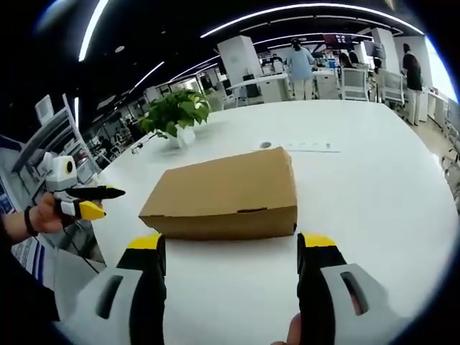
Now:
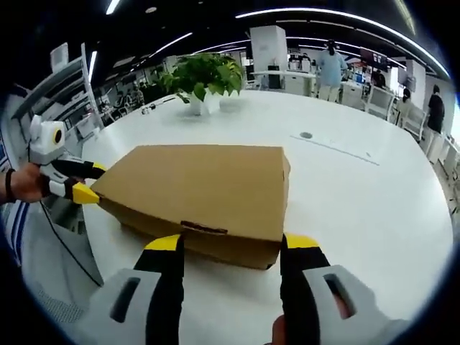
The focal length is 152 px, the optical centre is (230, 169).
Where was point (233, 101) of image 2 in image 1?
[205, 127]
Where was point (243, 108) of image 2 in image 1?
[214, 132]
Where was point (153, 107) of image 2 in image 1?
[140, 146]
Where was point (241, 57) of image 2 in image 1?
[216, 74]
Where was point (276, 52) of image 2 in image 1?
[247, 61]
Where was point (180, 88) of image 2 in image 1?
[156, 128]
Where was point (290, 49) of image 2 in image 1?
[261, 54]
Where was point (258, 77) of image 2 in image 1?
[235, 90]
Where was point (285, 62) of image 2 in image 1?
[258, 69]
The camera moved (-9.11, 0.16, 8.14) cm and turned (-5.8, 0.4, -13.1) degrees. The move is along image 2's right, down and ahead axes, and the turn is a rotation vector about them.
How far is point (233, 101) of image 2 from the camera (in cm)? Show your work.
Match in image 1: (205, 127)
Lens distortion: too large to triangulate
Estimated depth ≈ 78.1 cm
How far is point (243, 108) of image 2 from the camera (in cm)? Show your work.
Match in image 1: (214, 132)
Lens distortion: too large to triangulate
Estimated depth ≈ 66.5 cm
